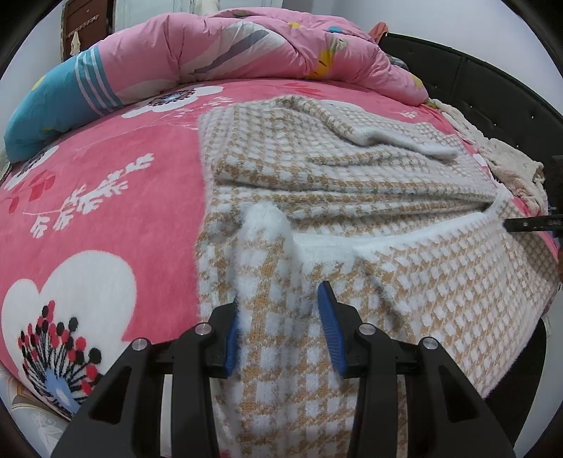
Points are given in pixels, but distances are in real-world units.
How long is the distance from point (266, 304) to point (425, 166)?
0.22 m

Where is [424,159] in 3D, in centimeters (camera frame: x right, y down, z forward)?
(16.3, -9.0, 19.7)

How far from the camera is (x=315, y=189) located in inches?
6.07

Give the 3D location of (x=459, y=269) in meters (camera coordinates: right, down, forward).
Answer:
(0.131, 0.023, 0.118)

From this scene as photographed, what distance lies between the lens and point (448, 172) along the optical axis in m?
0.21

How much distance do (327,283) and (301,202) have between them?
6.1 centimetres

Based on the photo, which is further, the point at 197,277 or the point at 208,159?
the point at 208,159

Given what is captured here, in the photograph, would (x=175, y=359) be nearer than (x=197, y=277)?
Yes

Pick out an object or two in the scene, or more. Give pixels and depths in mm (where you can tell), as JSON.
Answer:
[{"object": "lacy cream cloth", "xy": [507, 166]}, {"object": "plush pink bedspread", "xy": [106, 218], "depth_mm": 144}, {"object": "large fuzzy knit sweater", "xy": [352, 183], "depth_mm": 156}]

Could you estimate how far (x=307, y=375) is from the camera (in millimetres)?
94

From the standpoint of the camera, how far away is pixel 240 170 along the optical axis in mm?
141

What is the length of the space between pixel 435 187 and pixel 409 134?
0.13 meters

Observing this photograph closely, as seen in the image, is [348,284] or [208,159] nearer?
[348,284]

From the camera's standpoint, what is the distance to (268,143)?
167 mm

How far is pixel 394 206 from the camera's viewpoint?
0.515ft

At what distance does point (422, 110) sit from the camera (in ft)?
1.90

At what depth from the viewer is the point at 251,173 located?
0.469ft

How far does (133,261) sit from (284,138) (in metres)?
0.16
